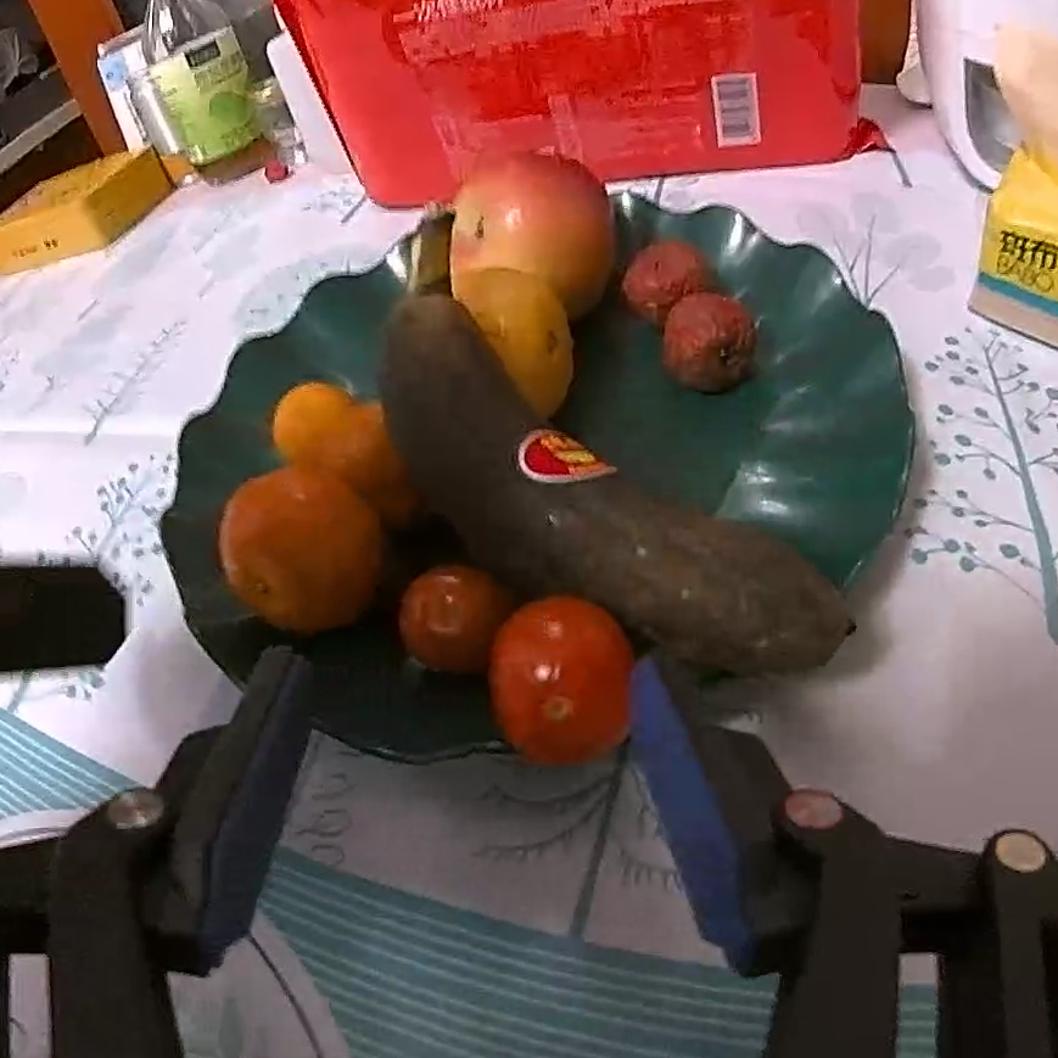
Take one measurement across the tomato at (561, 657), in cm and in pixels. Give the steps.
Physical size ≈ 3.3 cm
Endpoints: (553, 764), (566, 596)
Apparent size = √((566 - 553)² + (764 - 596)²) = 169 px
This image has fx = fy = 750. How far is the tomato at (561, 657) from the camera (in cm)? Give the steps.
Distance from the camera = focal length × physical size / apparent size = 750 × 3.3 / 169 = 14.6 cm
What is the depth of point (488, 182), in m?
0.257
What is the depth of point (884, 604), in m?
0.172
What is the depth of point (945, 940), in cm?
6.1
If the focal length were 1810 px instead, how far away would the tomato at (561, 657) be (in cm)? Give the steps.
Distance from the camera = focal length × physical size / apparent size = 1810 × 3.3 / 169 = 35.3 cm
